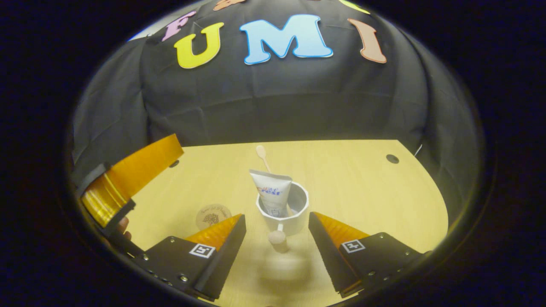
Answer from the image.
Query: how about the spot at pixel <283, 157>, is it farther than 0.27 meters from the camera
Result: yes
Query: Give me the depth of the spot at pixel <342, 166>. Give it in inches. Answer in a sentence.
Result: Relative to the camera, the spot at pixel <342, 166> sits at a depth of 14.2 inches.
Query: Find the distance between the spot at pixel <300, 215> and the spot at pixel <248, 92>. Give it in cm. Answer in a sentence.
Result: The actual distance between the spot at pixel <300, 215> and the spot at pixel <248, 92> is close to 56.5 centimeters.
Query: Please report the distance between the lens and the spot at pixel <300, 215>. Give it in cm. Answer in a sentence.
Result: Looking through the camera, the spot at pixel <300, 215> is about 16.7 centimeters away.
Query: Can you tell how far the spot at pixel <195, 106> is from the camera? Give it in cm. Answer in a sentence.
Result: The spot at pixel <195, 106> is at a depth of 59.7 centimeters.
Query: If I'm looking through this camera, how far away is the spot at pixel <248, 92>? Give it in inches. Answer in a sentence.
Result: Relative to the camera, the spot at pixel <248, 92> sits at a depth of 20.7 inches.
